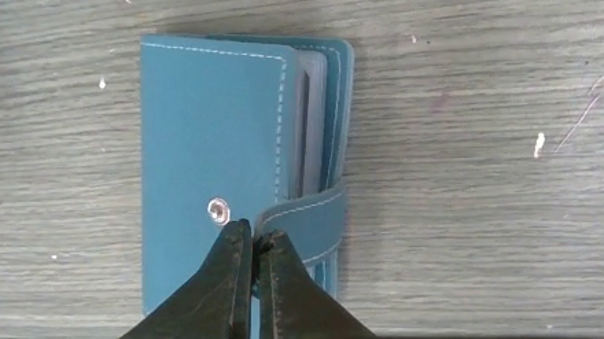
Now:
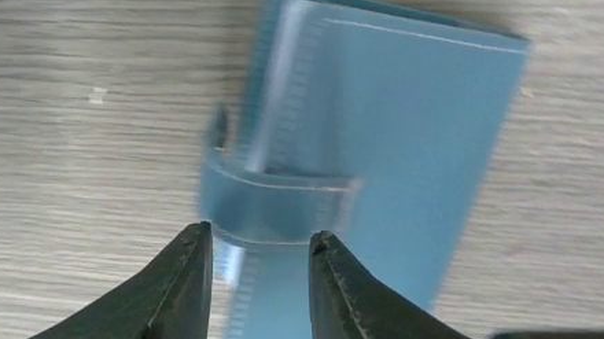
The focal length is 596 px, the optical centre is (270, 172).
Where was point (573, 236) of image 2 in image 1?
hidden
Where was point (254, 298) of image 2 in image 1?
moved
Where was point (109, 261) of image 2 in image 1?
out of view
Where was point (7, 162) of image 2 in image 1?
out of view
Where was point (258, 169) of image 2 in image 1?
moved
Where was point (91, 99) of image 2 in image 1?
out of view
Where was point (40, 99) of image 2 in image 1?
out of view
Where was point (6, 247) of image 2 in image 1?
out of view
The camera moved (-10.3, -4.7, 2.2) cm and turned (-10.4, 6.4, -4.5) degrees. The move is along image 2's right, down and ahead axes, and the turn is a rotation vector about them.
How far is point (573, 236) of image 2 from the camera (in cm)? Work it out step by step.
In image 1: hidden, so can't triangulate
Estimated depth ≈ 19.4 cm
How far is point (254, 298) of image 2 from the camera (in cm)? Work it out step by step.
In image 1: it moved, so can't triangulate
Estimated depth ≈ 16.1 cm
